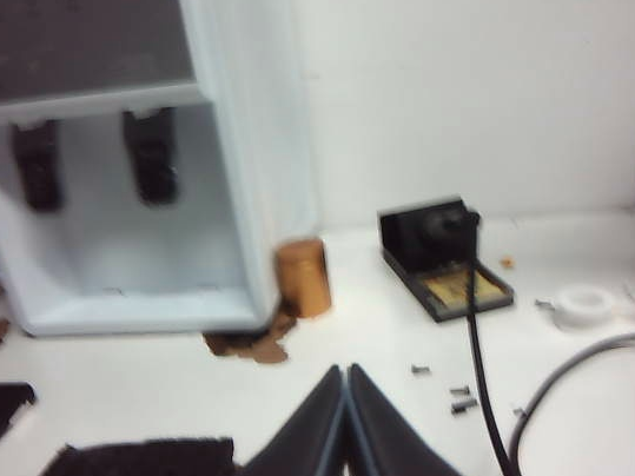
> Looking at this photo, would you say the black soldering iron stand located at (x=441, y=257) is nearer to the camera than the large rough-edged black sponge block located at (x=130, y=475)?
no
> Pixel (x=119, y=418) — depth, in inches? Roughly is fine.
That's 16 in.
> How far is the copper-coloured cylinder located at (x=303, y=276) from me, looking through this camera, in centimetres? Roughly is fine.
Depth: 47 cm.
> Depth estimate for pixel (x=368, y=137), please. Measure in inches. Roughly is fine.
Estimated at 25 in.
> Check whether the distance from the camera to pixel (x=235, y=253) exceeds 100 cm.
no
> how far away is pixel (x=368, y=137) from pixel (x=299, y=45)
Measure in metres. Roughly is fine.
Just about 0.13 m.
